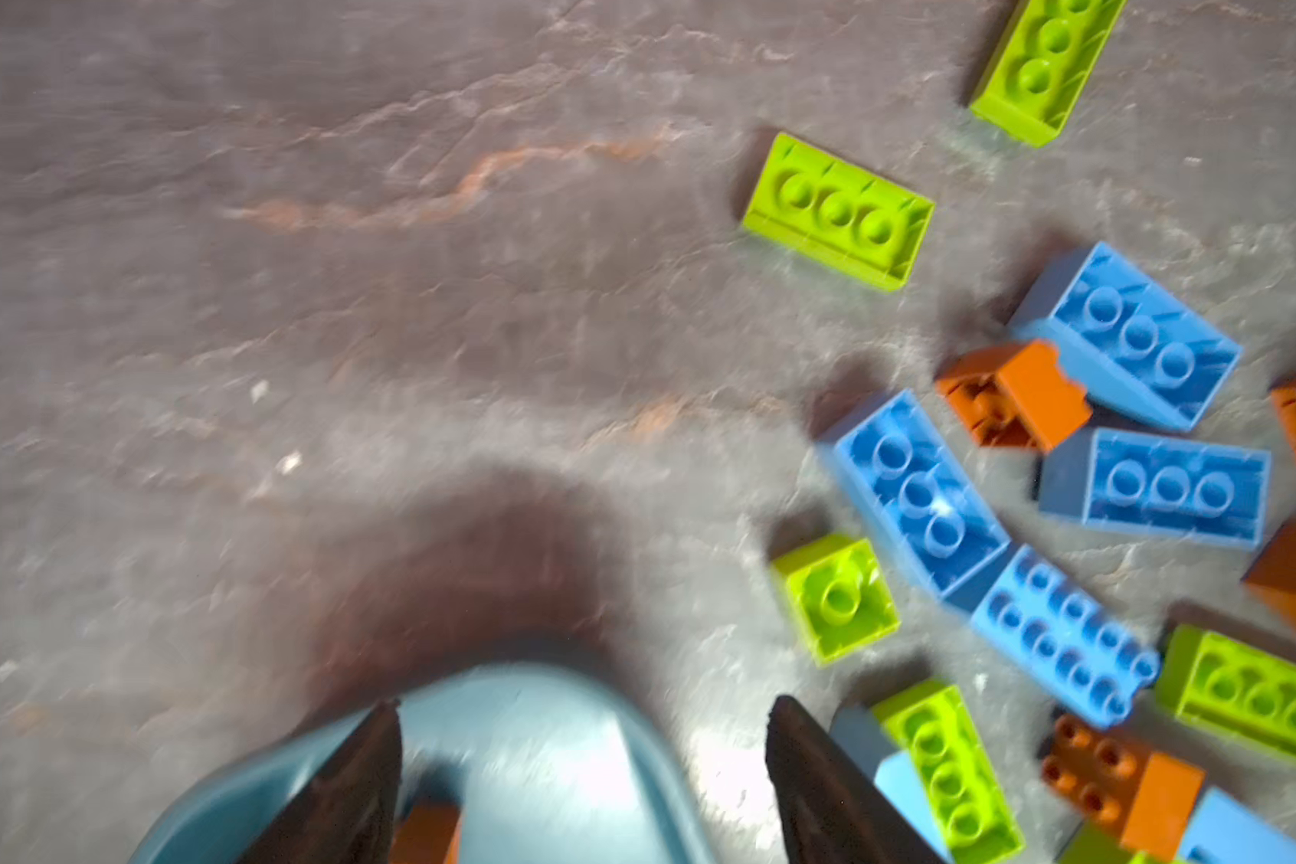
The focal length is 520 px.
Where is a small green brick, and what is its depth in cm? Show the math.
Position in the image: (828, 576)
Edge pixels: (796, 613), (881, 575)
Size in pixels = sqrt((881 - 796)**2 + (613 - 575)**2) = 93 px
Physical size ~ 3.3 cm
Distance from the camera = focal length * physical size / size in pixels = 520 * 3.3 / 93 = 18.5 cm
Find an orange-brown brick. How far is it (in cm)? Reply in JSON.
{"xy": [1016, 404], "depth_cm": 17.6}
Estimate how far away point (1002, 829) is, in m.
0.194
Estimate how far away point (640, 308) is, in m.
0.205
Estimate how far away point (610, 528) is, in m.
0.205
